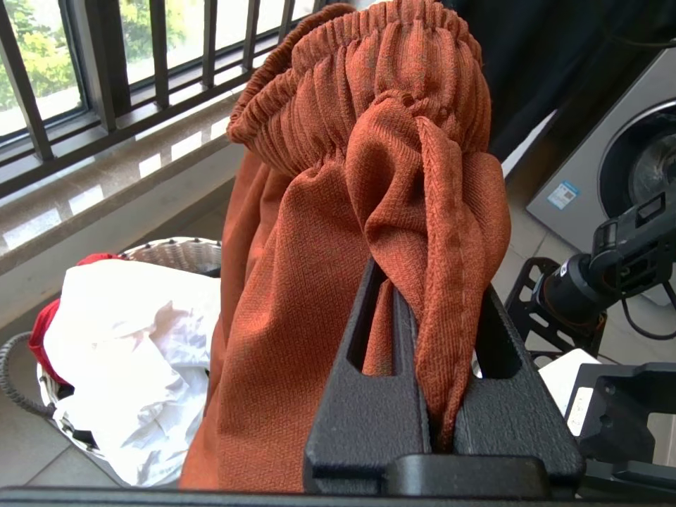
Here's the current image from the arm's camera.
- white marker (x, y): no white marker visible
- farther item, the round woven laundry basket at column 174, row 252 vs pixel column 23, row 298: pixel column 23, row 298
- pixel column 111, row 382 range from camera (millimetres): 612
